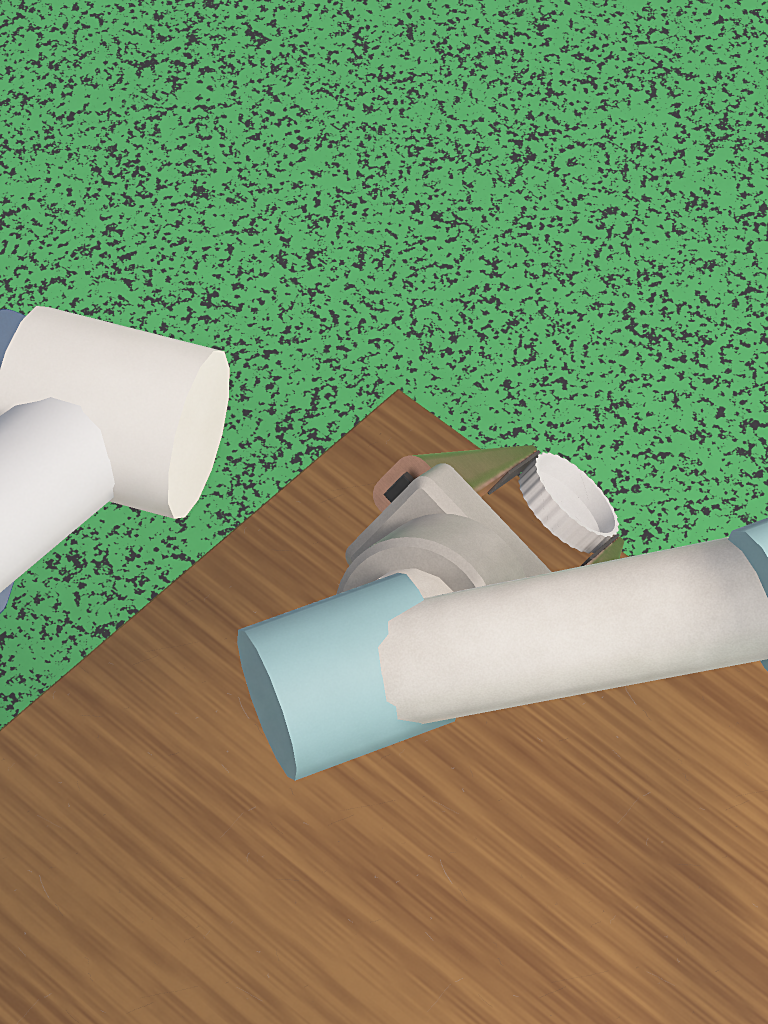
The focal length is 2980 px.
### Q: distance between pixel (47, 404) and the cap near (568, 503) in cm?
about 27 centimeters

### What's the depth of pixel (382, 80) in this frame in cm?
about 319 centimeters

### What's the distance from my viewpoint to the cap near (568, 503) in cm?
about 136 centimeters

